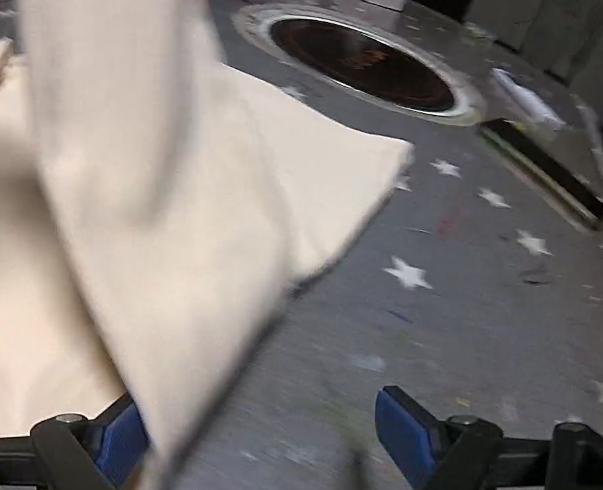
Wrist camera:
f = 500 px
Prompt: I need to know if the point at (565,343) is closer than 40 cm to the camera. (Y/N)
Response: Y

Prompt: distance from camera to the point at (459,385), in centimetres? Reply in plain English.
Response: Roughly 23.0 cm.

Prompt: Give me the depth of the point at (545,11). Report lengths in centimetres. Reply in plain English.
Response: I'd say 393.4 cm.

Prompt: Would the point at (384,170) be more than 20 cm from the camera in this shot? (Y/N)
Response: Y

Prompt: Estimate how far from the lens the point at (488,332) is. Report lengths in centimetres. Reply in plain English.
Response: Roughly 26.7 cm from the viewpoint.

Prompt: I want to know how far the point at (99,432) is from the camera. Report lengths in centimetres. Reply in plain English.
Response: Maybe 9.9 cm.

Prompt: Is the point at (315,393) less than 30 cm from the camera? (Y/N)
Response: Y

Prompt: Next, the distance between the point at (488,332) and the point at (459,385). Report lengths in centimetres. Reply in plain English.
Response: About 5.0 cm.

